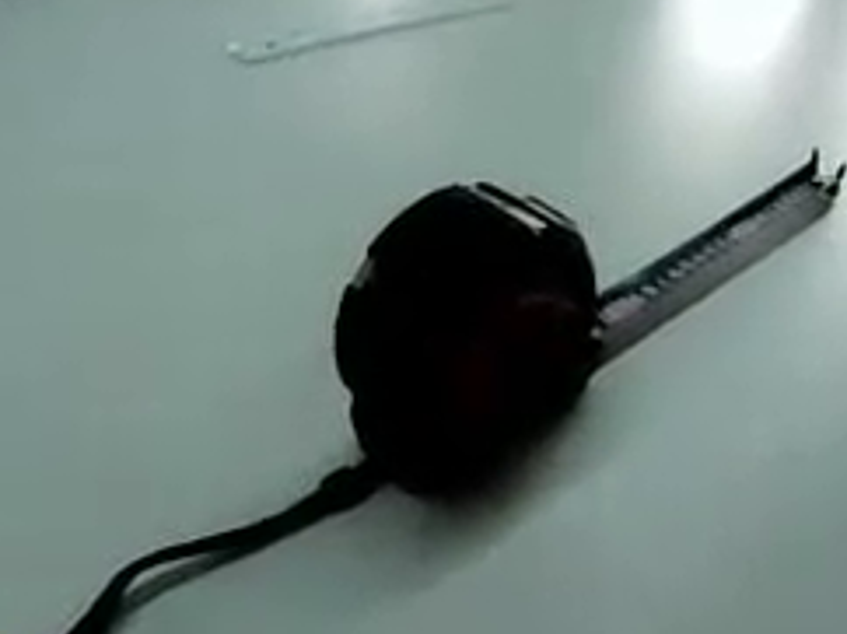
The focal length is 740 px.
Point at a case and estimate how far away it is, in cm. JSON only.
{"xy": [460, 327], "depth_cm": 20.6}
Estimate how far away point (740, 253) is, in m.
0.37
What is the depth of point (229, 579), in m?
0.21
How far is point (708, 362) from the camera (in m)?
0.31
